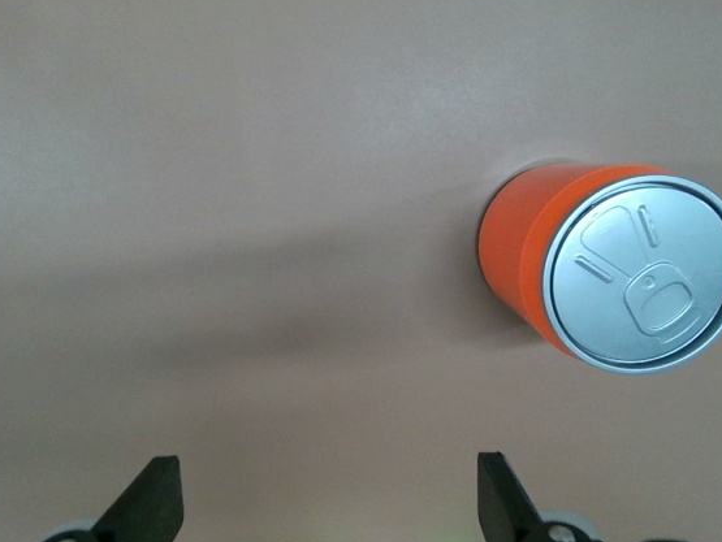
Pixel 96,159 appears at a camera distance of 58.1 centimetres.
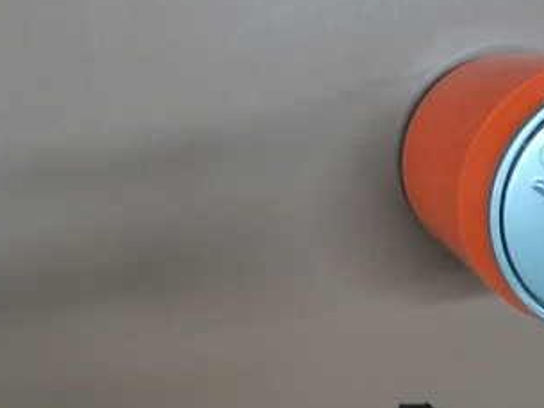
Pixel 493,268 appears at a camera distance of 44.0 centimetres.
